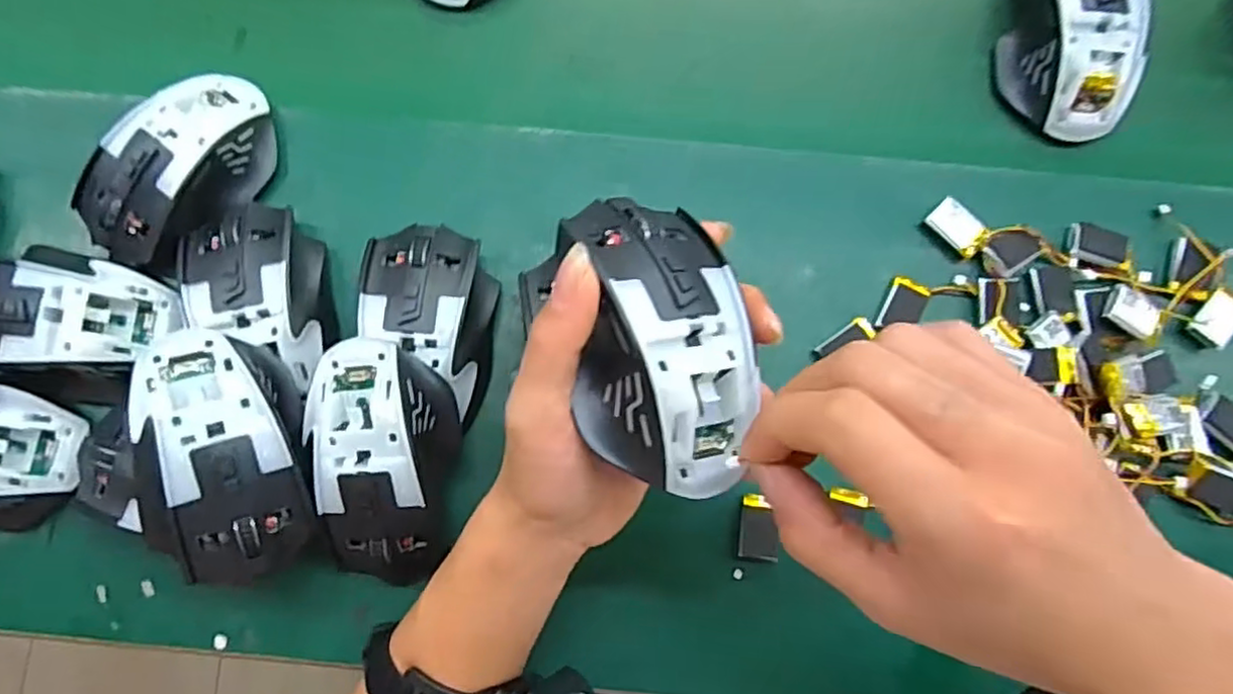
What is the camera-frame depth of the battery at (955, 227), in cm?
37.3
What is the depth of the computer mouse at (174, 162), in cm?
37.0
